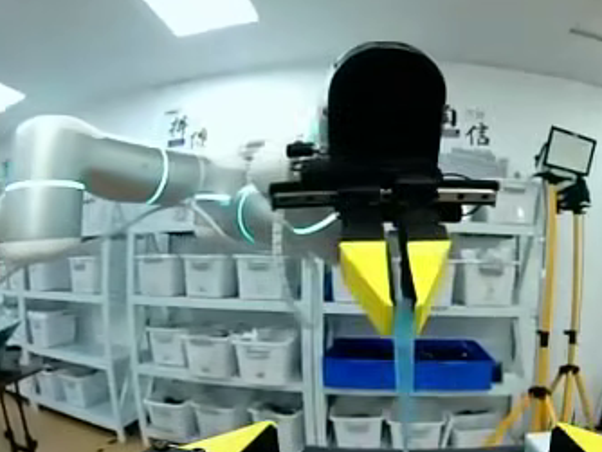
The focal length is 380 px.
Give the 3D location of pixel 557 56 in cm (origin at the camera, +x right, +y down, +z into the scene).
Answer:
(159.1, -125.7, 197.4)

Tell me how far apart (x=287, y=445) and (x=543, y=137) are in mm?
2543

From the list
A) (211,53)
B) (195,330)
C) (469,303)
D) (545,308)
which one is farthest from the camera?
(211,53)

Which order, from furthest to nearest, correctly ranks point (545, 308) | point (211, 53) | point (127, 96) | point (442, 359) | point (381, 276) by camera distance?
point (127, 96) > point (211, 53) > point (442, 359) > point (545, 308) > point (381, 276)

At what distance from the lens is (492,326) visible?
2098mm

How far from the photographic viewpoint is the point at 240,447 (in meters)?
0.08

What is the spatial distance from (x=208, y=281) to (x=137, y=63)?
74.73 inches

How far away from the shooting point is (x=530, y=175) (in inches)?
85.09

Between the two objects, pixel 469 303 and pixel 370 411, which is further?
pixel 370 411

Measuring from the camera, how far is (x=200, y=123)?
2.84m

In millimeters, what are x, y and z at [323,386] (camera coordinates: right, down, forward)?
(87, 792, 1787)

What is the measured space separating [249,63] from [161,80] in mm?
826

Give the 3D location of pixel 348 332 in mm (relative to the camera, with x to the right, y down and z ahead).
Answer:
(292, 669, 2330)

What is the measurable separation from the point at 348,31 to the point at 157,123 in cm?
166.5

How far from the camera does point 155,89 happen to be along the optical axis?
9.999 ft

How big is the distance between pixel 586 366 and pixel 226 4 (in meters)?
3.26

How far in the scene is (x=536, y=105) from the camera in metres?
2.22

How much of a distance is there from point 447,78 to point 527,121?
0.63m

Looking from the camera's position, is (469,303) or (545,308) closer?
(545,308)

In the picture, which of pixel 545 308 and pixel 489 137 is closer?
pixel 545 308

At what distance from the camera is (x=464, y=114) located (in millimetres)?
2333

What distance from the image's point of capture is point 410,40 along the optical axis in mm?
2265

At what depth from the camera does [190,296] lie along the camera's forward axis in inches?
83.26
